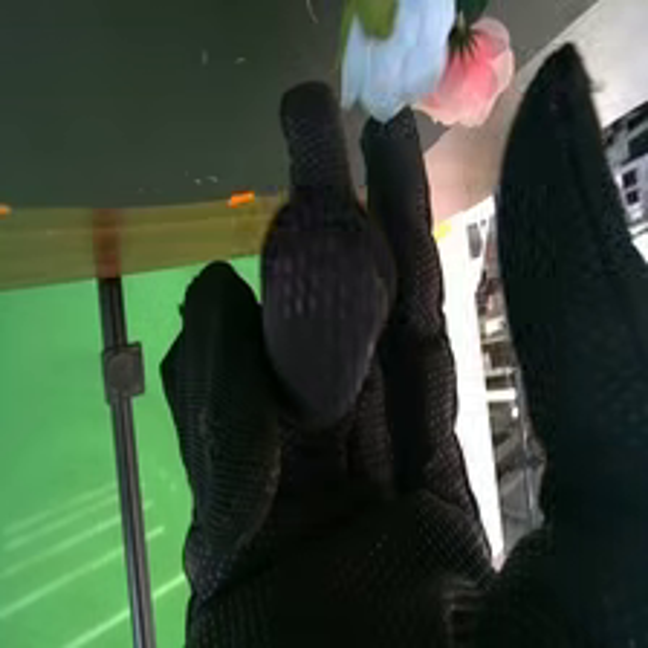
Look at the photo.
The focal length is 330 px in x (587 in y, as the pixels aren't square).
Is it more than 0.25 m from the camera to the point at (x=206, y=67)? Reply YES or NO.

NO.

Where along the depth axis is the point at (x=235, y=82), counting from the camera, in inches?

Approximately 6.5 in.

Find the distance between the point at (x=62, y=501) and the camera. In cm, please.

Approximately 95.4 cm.

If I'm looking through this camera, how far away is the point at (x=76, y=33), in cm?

Approximately 12.0 cm.

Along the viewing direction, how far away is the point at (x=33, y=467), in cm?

Approximately 92.1 cm.

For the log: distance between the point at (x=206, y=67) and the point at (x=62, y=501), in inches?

Approximately 44.9 in.

